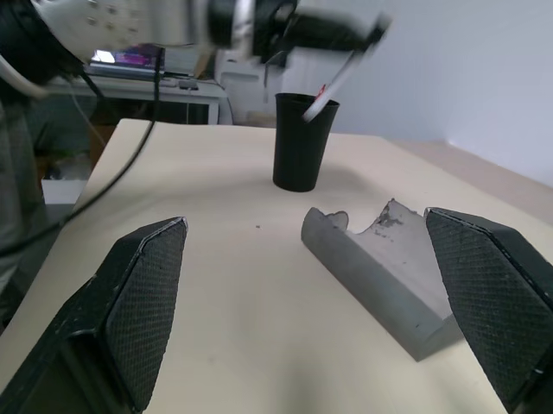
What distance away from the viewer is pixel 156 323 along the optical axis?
0.247 ft

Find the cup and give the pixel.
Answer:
(301,141)

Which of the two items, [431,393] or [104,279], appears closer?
[104,279]

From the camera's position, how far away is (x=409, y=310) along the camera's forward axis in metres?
0.229

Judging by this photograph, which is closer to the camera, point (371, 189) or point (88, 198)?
point (88, 198)

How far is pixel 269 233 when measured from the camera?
34.6 cm

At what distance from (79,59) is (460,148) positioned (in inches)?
32.00

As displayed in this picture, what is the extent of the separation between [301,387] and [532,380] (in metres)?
0.153

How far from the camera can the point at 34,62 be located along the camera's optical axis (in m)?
0.252

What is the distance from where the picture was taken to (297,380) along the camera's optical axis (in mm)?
197

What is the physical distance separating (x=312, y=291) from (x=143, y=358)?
0.710 ft

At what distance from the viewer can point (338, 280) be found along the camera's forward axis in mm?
290

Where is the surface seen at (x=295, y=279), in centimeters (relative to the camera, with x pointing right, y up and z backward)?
(1.9, -6.0, -28.5)

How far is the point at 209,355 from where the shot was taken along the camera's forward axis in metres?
0.205

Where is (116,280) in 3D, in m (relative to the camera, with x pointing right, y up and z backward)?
(-0.029, -0.014, -0.063)

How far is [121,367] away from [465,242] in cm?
7.8

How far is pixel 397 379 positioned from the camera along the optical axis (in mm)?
206

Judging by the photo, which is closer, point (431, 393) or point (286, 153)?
point (431, 393)
